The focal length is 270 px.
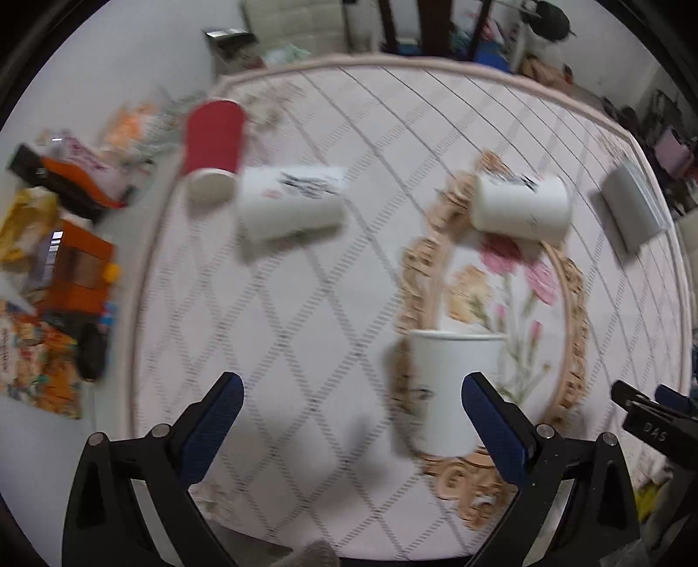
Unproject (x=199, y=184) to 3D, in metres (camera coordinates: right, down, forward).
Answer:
(-0.170, -0.124, 0.246)

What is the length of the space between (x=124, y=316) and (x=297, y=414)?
11.51 inches

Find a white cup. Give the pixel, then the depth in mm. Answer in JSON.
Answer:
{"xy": [290, 200], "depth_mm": 215}

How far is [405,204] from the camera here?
26.6cm

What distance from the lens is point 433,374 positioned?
0.18 m

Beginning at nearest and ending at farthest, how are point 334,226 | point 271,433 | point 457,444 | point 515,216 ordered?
point 457,444
point 515,216
point 271,433
point 334,226

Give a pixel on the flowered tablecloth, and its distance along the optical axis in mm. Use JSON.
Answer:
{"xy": [305, 305], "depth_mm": 254}

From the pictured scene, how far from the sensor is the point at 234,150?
9.60 inches

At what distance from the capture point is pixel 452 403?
173 mm

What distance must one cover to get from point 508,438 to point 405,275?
19.3 cm

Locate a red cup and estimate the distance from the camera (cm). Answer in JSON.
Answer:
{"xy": [213, 144], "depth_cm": 23.7}

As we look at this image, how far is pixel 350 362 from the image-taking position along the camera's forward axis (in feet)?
0.78

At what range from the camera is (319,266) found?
261 mm

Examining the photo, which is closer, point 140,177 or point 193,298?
point 193,298

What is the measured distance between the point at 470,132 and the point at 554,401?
1.116ft

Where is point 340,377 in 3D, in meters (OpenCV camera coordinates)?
(-0.010, 0.074, 0.236)

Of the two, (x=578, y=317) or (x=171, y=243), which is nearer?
(x=578, y=317)

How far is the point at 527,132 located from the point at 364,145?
24.9 cm

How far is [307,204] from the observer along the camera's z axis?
219 mm

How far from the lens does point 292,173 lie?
21.3cm
